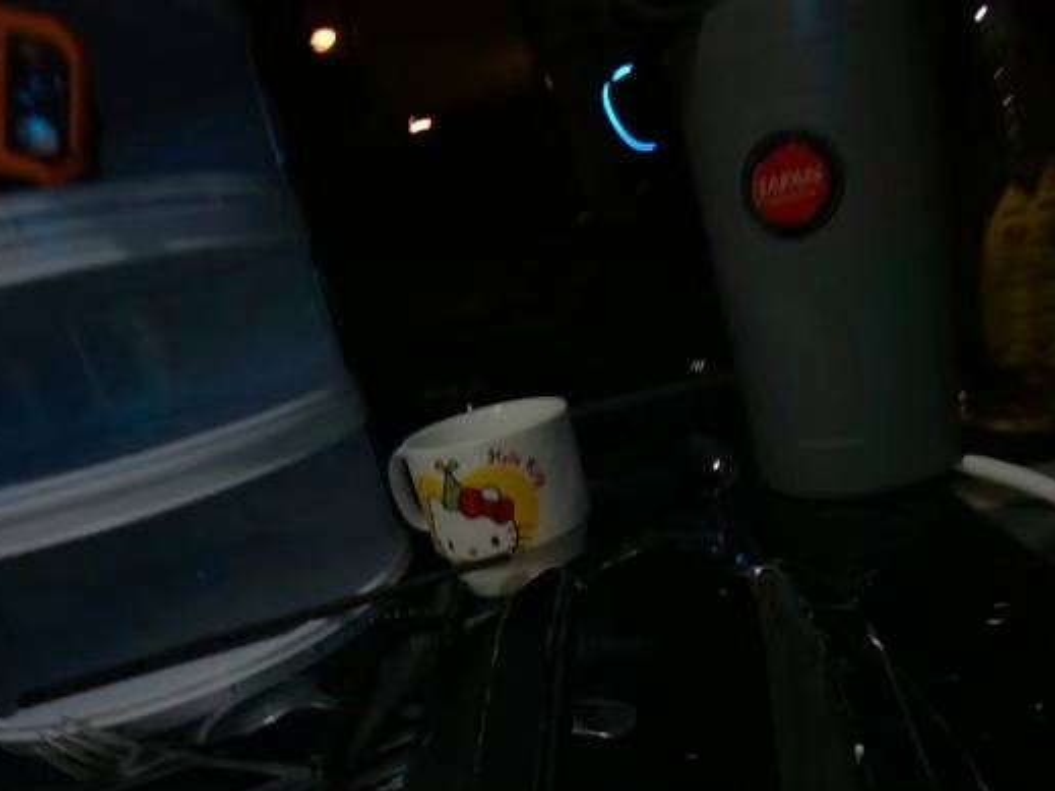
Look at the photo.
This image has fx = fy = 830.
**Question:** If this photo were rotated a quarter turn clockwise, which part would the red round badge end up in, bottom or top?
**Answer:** bottom

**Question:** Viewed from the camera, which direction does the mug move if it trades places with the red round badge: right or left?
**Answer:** right

